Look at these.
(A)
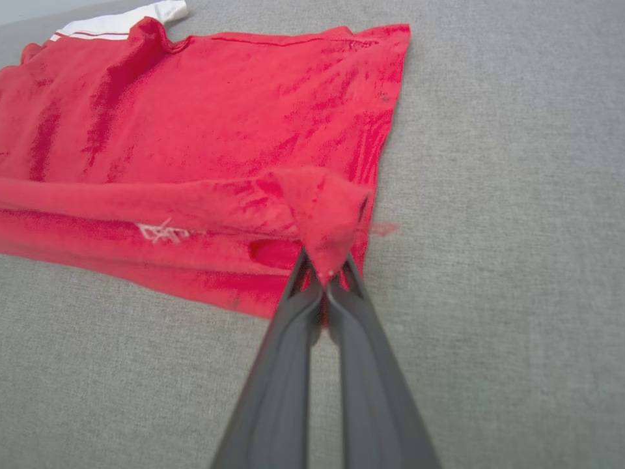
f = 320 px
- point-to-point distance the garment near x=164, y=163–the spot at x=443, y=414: 9 in
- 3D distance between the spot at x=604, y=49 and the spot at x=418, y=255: 9 in
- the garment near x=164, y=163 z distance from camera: 9 in
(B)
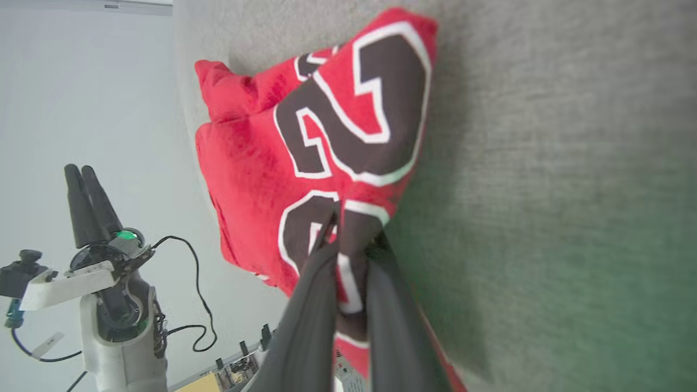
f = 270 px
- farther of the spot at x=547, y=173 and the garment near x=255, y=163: the garment near x=255, y=163
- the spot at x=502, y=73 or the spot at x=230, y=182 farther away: the spot at x=230, y=182
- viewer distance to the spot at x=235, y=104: 6 in
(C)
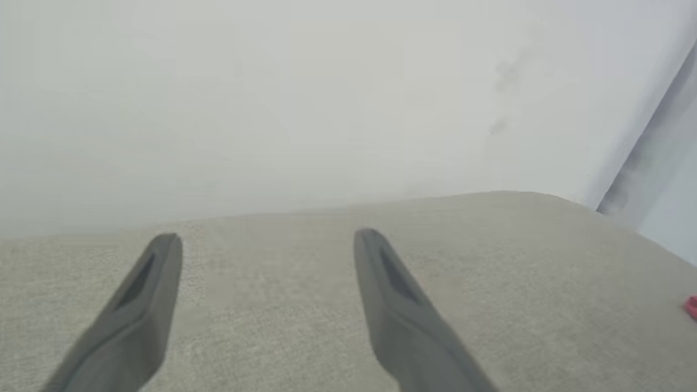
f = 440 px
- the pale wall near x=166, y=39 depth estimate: 16 in
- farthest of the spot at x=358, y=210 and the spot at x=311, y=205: the spot at x=311, y=205
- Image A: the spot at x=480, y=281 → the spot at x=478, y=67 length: 6 in
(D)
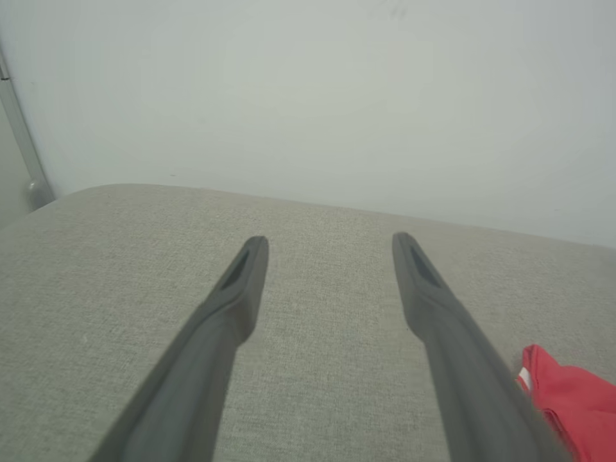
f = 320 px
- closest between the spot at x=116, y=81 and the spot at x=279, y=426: the spot at x=279, y=426
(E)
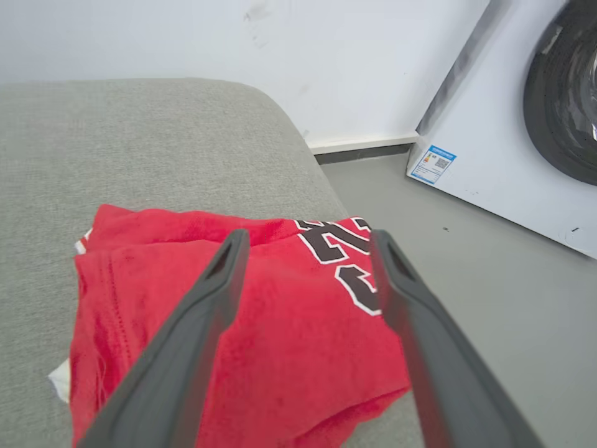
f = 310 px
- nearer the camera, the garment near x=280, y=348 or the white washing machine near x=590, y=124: the garment
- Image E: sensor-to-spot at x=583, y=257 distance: 36 in
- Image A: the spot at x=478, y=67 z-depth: 9 in
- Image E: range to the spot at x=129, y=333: 6 in
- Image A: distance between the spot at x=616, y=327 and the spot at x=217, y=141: 10 in
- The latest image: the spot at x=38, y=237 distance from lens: 8 in
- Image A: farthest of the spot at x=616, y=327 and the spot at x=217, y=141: the spot at x=217, y=141
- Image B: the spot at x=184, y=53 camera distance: 16 in
